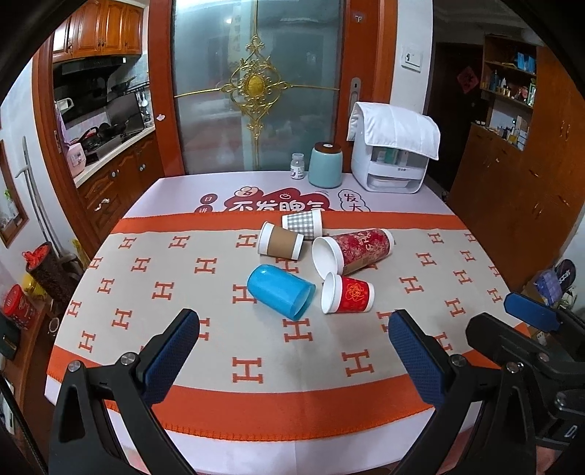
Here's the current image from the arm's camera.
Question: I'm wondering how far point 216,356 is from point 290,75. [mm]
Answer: Close to 842 millimeters.

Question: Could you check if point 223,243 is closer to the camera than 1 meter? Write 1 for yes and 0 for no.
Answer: 1

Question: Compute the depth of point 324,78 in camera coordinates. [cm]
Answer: The camera is 63.2 centimeters from point 324,78.

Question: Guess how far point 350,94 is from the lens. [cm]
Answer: Roughly 65.6 centimeters from the viewpoint.

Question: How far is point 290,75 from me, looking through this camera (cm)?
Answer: Looks like 61.9 centimeters.

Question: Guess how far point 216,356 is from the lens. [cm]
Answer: About 32.0 centimeters.

